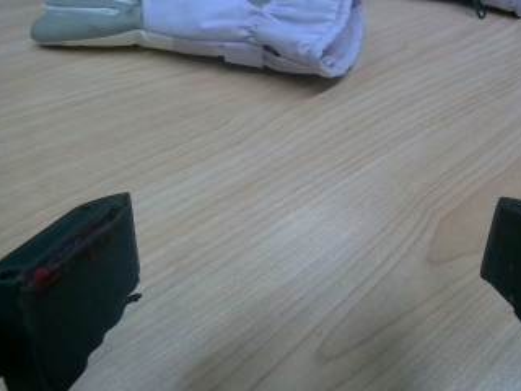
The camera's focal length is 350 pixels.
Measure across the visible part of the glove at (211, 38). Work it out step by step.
Real size ≈ 24.4 cm
Endpoints: (33, 38), (360, 38)
Apparent size = 360 − 33 = 327 px
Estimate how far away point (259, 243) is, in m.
0.147
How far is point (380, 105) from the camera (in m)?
0.217
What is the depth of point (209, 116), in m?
0.210
